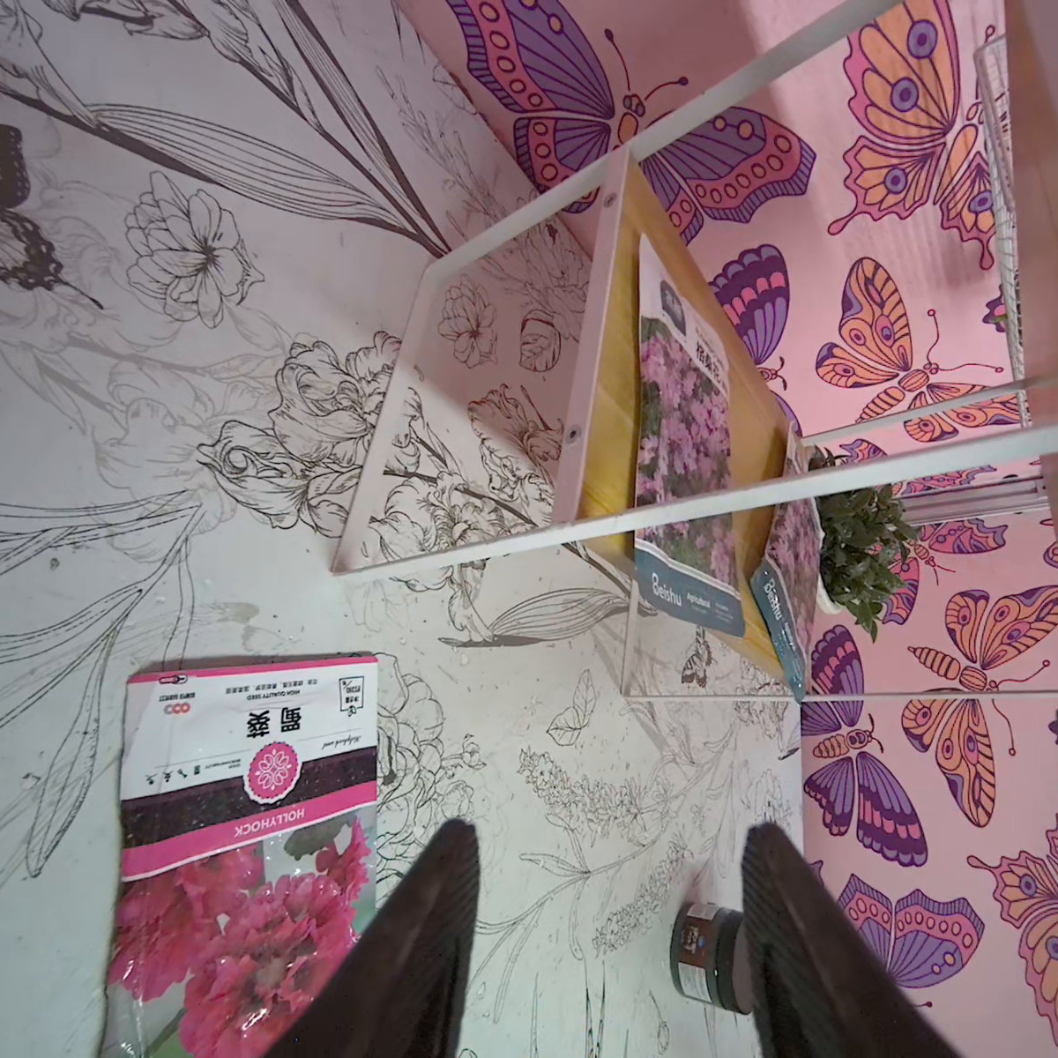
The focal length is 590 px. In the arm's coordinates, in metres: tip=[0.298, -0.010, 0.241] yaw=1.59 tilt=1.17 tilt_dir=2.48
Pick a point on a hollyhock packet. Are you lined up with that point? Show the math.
Hollyhock packet: pixel (249, 747)
Where the gripper would land if lowered straight down: (87, 787)
Gap right in the picture ≈ 0.052 m
Gap up in the picture ≈ 0.012 m
Picture right, in the arm's axes = (cos(yaw), sin(yaw)) = (cos(1.59), sin(1.59)) = (-0.019, 1.000)
Picture up, in the arm's axes = (-sin(yaw), cos(yaw)) = (-1.000, -0.019)
Move = gap right · picture right + gap up · picture up = 0.052 · (-0.019, 1.000) + 0.012 · (-1.000, -0.019) = (-0.013, 0.052) m
Target = tip + move = (0.298, -0.010) + (-0.013, 0.052) = (0.285, 0.042) m
Distance to move = √((-0.013)² + 0.052²) = 0.054 m
Lined up (within 0.02 m)? 0.054 ≥ 0.02, so no
